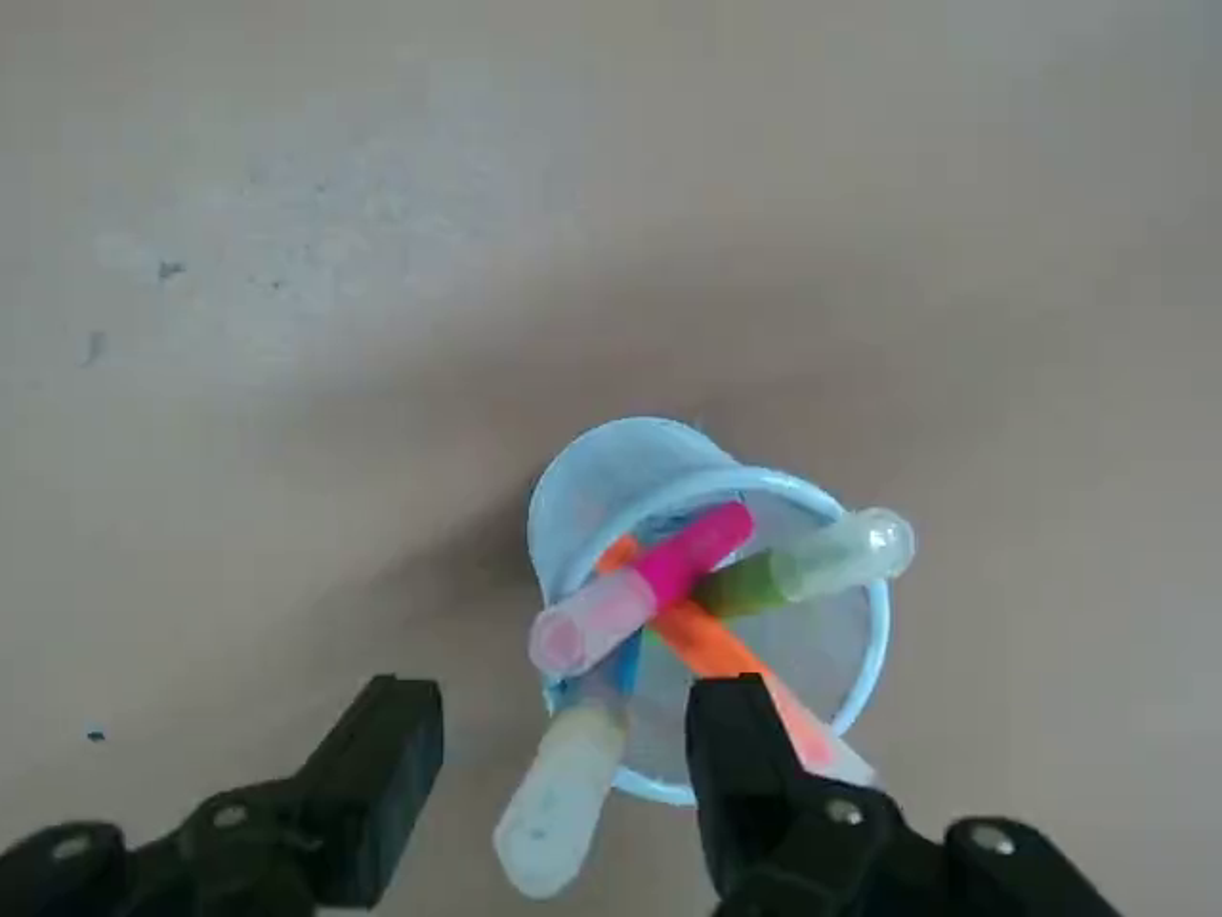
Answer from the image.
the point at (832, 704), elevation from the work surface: 3.7 in.
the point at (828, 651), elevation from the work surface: 3.5 in.
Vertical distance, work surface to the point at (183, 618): 0.0 in.
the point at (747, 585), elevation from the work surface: 3.3 in.
